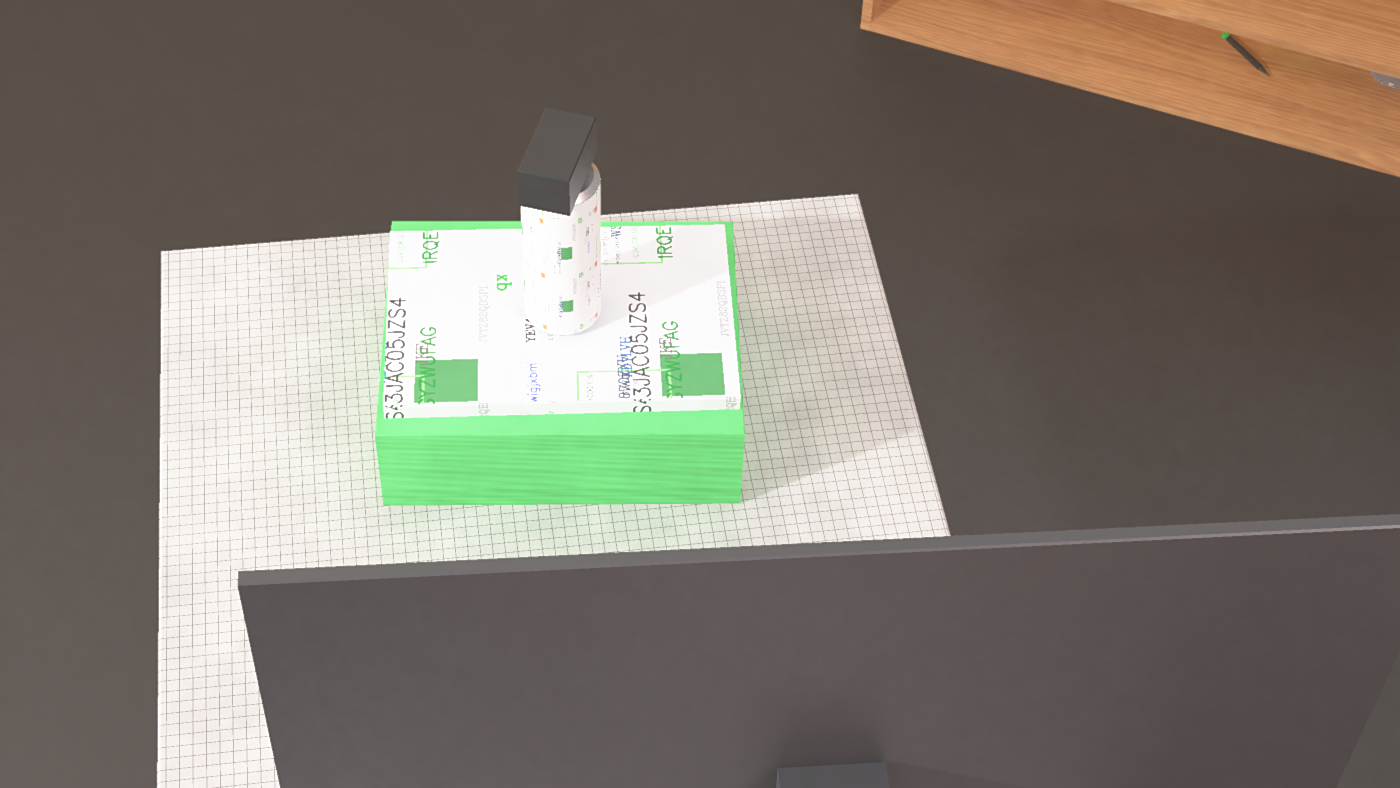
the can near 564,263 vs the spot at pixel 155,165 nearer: the can near 564,263
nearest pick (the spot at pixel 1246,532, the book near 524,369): the spot at pixel 1246,532
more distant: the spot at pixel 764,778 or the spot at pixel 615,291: the spot at pixel 615,291
